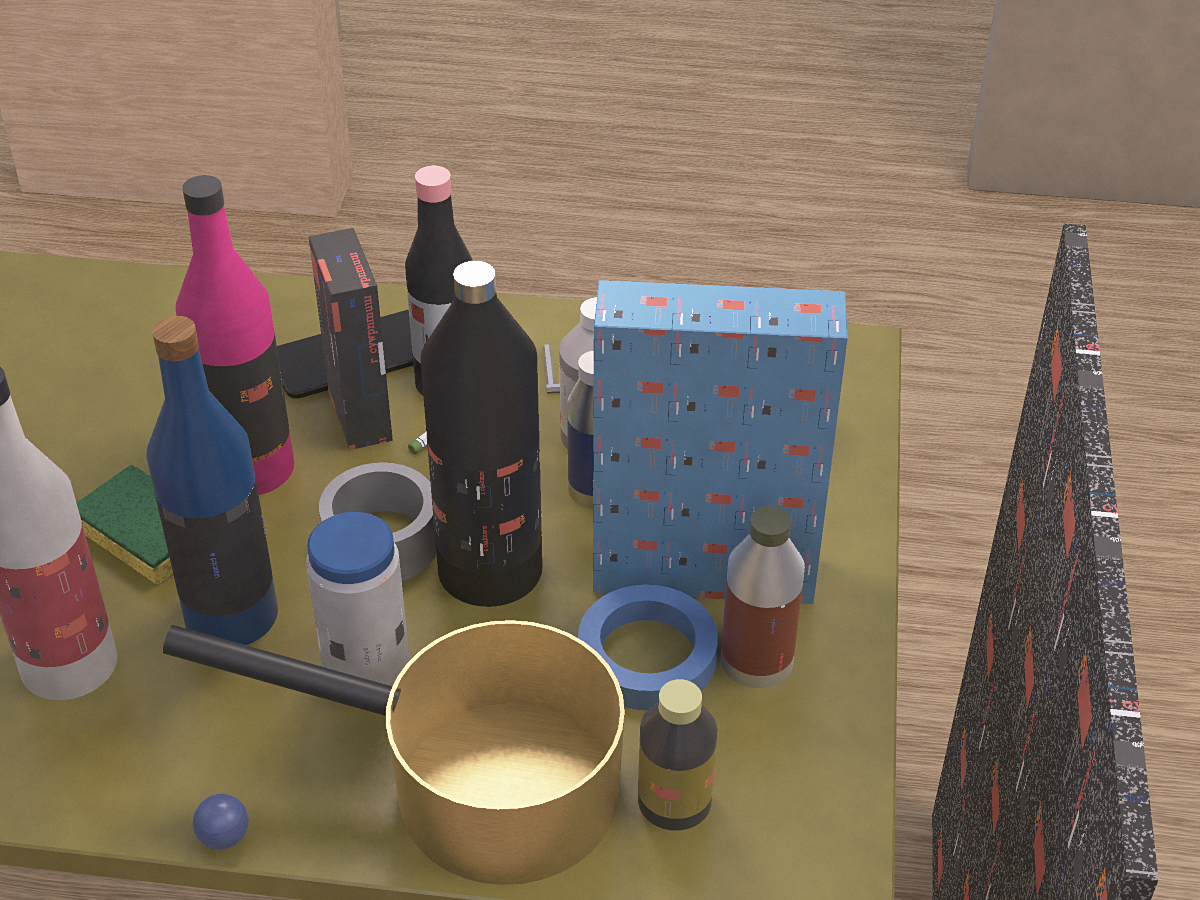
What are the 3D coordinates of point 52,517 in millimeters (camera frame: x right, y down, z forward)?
(-393, 48, 1294)

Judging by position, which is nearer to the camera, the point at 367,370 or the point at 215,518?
the point at 215,518

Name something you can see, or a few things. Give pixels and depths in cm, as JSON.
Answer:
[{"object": "bottle", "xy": [483, 445], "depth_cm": 136.0}, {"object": "hex key", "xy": [549, 370], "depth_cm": 169.0}]

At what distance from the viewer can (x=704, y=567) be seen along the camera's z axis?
146.6 cm

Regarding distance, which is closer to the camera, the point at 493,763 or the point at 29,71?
the point at 493,763

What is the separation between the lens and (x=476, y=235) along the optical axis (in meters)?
3.177

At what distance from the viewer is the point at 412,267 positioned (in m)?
1.578

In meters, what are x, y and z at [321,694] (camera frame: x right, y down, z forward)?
(-0.200, 0.176, 1.297)

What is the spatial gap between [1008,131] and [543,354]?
173.4 cm

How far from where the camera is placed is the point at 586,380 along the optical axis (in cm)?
148.3

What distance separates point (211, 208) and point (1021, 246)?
6.746 feet

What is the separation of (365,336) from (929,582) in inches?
50.05

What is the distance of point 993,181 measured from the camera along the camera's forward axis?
3262mm

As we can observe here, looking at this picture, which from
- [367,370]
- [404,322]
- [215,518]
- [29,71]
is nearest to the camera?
[215,518]

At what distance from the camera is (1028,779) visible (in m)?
1.566

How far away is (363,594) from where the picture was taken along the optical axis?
132.0 cm

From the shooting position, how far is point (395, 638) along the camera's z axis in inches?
54.09

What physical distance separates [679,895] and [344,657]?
0.309 m
